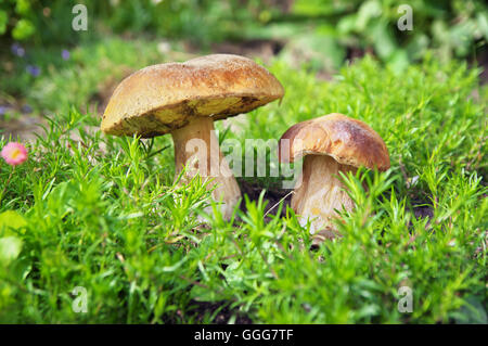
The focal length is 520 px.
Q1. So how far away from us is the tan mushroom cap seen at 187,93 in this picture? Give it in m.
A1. 0.318 metres

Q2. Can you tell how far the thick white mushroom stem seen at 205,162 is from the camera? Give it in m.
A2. 0.386 metres

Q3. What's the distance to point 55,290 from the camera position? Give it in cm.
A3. 27.0 centimetres

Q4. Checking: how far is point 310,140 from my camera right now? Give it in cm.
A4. 33.9 centimetres

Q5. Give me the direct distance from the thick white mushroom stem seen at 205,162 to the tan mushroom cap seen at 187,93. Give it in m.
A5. 0.079 metres

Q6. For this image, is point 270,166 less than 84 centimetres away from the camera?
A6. yes

